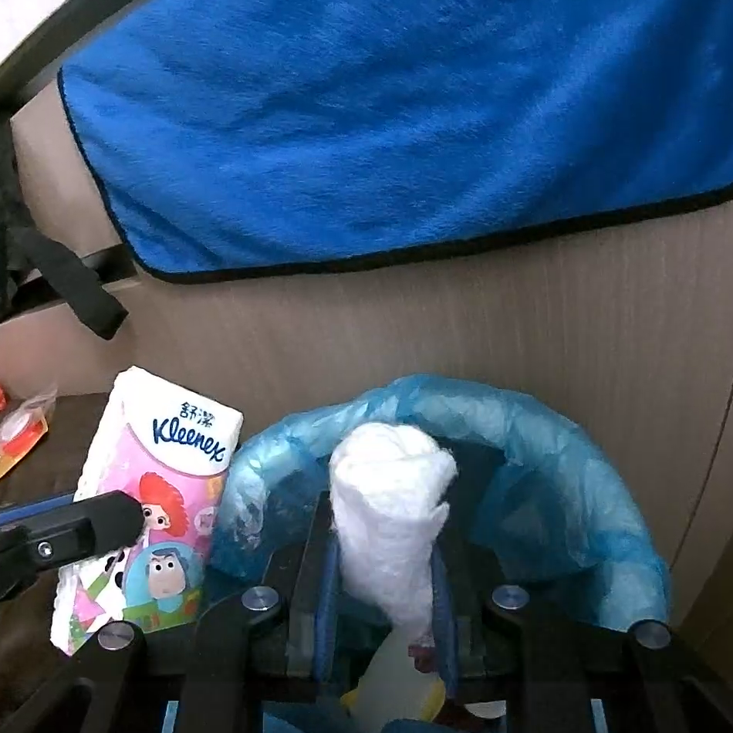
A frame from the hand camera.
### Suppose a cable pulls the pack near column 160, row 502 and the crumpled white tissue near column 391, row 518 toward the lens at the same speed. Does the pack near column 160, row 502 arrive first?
no

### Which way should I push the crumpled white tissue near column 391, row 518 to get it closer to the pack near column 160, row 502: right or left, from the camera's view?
left

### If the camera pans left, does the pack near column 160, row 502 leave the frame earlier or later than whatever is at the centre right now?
later

